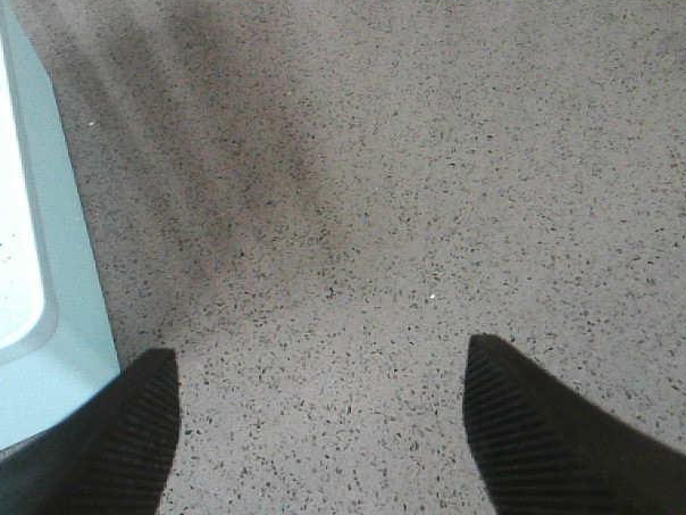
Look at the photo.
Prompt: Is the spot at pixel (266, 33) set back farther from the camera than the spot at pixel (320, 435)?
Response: yes

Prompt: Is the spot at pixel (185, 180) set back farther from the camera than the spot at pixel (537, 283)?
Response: yes

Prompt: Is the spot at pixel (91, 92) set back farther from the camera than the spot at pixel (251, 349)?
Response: yes

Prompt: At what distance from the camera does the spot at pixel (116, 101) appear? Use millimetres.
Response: roughly 436 mm

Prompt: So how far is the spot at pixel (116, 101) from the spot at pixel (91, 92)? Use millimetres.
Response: roughly 27 mm

